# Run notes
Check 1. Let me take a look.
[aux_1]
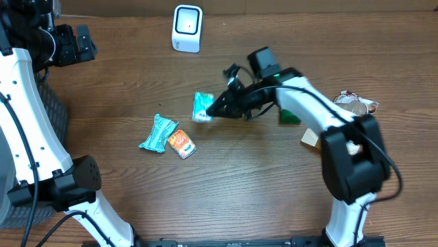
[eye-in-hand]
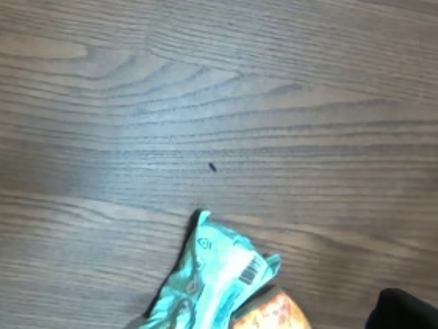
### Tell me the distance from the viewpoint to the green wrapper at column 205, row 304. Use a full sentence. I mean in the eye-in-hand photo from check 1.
The camera sees the green wrapper at column 205, row 304 at a depth of 40.3cm.

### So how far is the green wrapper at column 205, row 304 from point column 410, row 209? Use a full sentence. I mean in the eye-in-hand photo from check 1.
The distance of the green wrapper at column 205, row 304 from point column 410, row 209 is about 21.0cm.

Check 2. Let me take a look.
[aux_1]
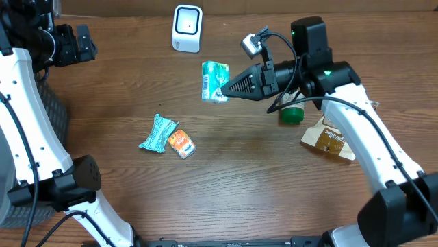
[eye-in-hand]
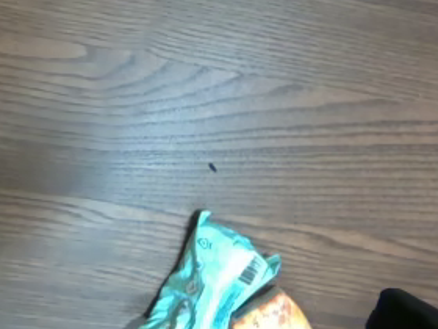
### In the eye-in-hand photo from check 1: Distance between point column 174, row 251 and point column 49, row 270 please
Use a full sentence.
Measured point to point, point column 174, row 251 and point column 49, row 270 are 10.3cm apart.

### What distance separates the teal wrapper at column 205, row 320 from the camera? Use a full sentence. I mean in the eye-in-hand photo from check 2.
The distance from the camera to the teal wrapper at column 205, row 320 is 40.2cm.

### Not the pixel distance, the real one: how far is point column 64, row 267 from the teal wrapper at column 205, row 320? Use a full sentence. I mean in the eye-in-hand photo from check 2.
The Euclidean distance from point column 64, row 267 to the teal wrapper at column 205, row 320 measures 11.7cm.

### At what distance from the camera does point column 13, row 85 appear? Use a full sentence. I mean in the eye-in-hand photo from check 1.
The distance from the camera to point column 13, row 85 is 37.6cm.

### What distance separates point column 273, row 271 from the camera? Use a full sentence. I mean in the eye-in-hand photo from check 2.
The range from the camera to point column 273, row 271 is 43.5cm.

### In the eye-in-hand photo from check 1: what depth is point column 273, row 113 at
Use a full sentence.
The estimated depth of point column 273, row 113 from the camera is 44.6cm.

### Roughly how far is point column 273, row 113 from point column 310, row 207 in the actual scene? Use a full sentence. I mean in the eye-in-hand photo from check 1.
Point column 310, row 207 lies at a distance from point column 273, row 113 of about 8.7cm.

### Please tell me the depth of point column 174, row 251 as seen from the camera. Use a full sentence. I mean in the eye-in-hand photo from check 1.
Point column 174, row 251 lies at roughly 42.5cm from the camera.

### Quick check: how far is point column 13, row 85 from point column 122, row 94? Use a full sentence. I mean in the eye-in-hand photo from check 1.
The estimated distance from point column 122, row 94 to point column 13, row 85 is 8.8cm.

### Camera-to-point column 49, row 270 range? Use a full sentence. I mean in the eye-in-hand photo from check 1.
In camera coordinates, point column 49, row 270 has a depth of 39.4cm.

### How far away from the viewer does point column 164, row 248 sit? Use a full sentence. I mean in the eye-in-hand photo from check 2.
From where the picture was taken, point column 164, row 248 is about 42.3cm away.

